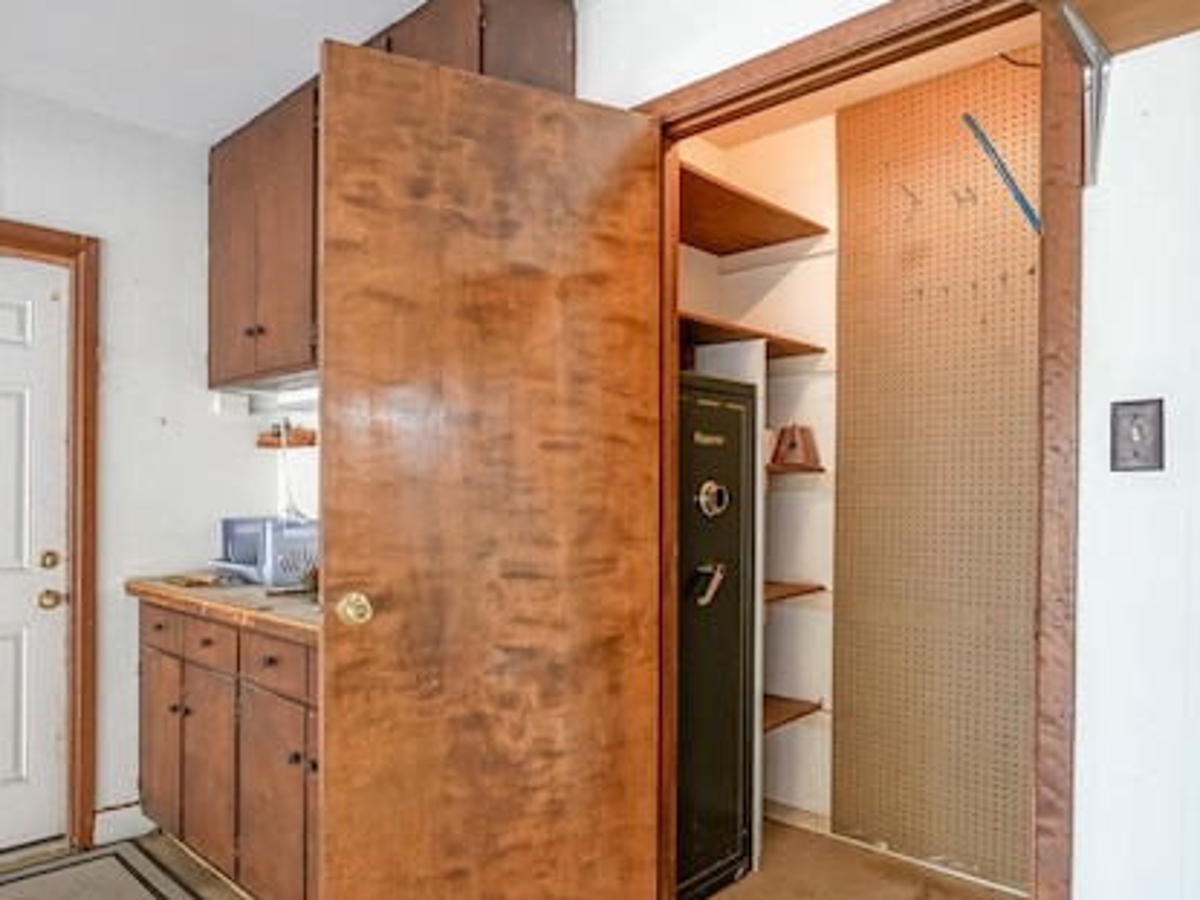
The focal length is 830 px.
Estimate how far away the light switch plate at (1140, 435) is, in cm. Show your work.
Edges: (1137, 399), (1137, 472)
Physical size ≈ 11.7 cm
Size in the image = 472 − 399 = 73 px
Depth = focal length × physical size / size in the image = 830 × 11.7 / 73 = 133.0 cm
